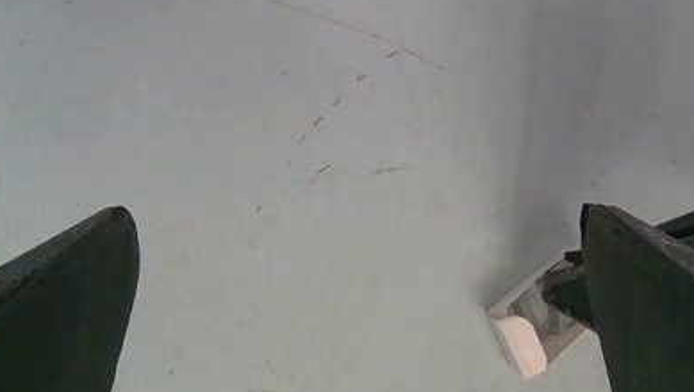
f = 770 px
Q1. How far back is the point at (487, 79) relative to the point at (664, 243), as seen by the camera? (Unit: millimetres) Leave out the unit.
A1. 215

